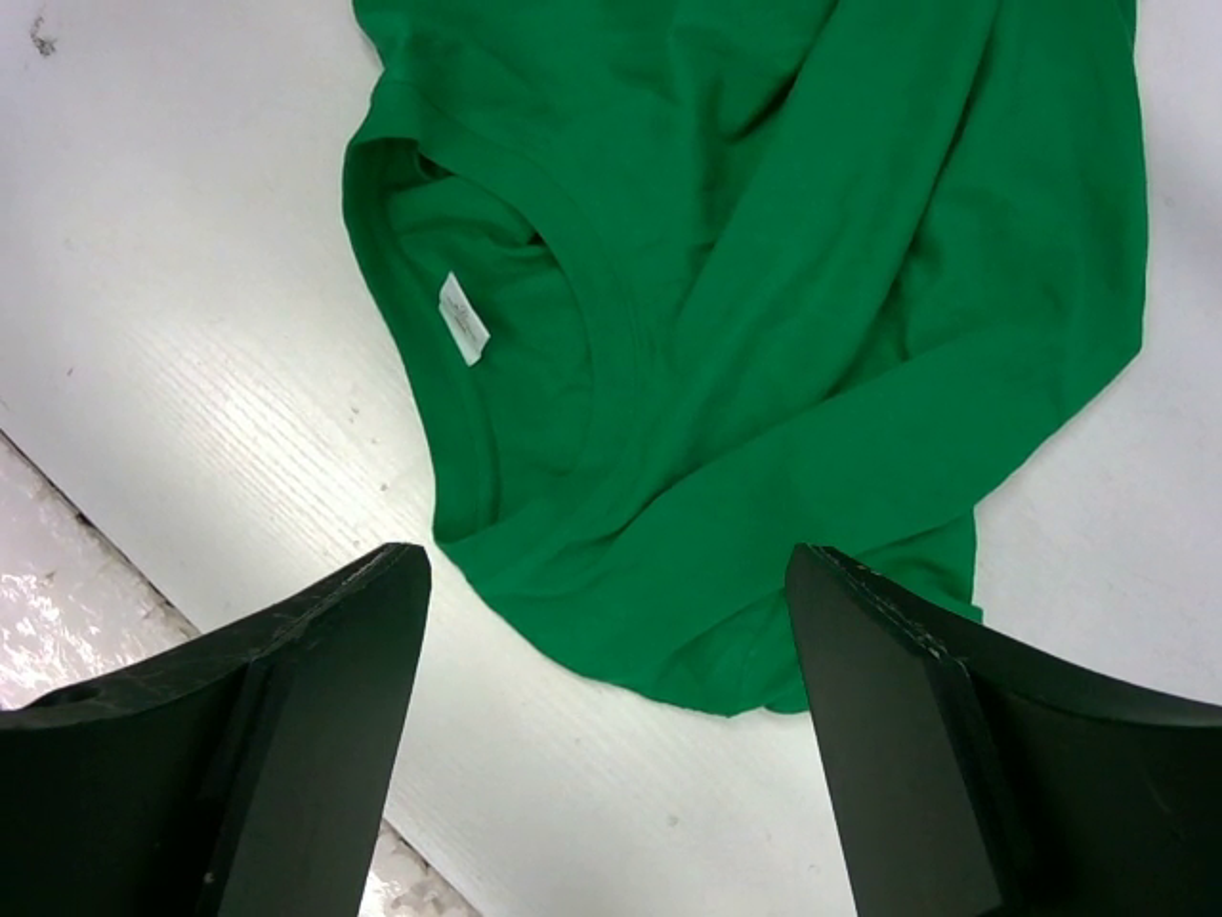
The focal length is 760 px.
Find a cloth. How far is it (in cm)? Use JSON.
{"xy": [795, 262], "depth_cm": 28.7}
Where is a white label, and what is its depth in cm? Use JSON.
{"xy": [468, 333], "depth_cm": 31.2}
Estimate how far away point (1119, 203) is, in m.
0.28
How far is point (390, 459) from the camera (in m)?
0.33
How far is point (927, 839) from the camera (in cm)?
8.4
